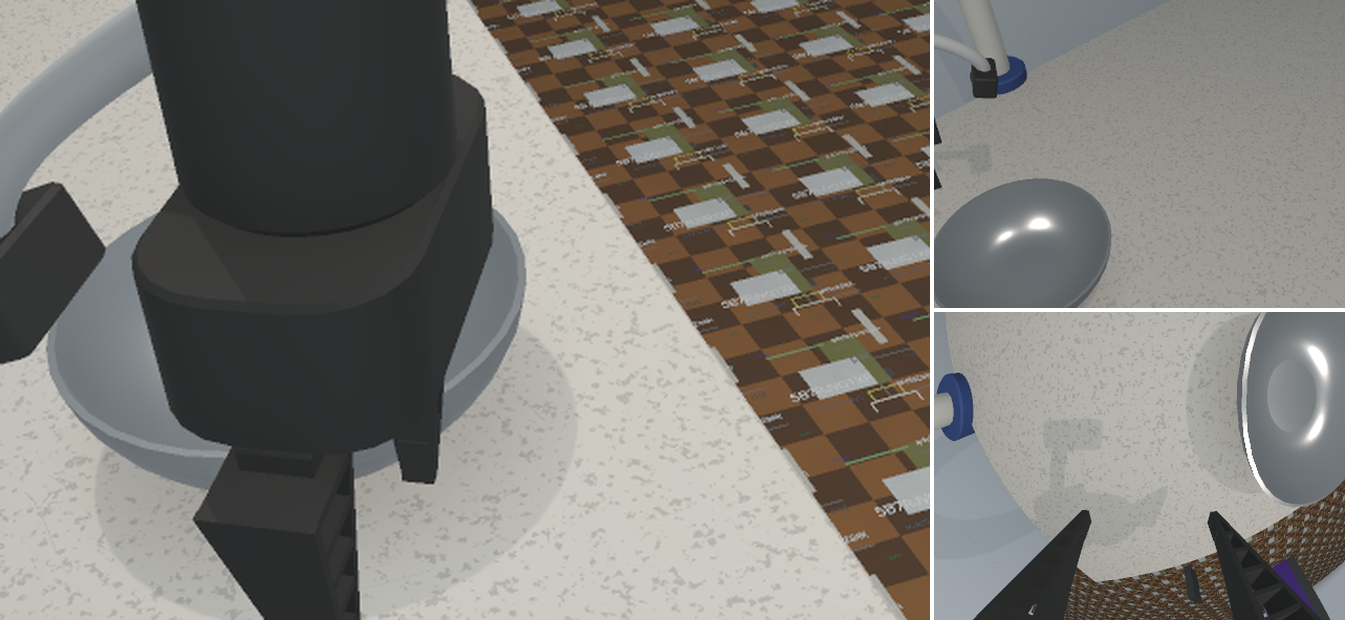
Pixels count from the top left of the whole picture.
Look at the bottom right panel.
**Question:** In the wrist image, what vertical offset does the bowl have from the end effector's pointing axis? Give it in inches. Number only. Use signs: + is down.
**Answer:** -3.0

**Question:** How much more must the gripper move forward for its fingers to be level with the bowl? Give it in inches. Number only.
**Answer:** 2.5

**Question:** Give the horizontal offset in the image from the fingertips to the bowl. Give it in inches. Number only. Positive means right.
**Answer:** 6.1

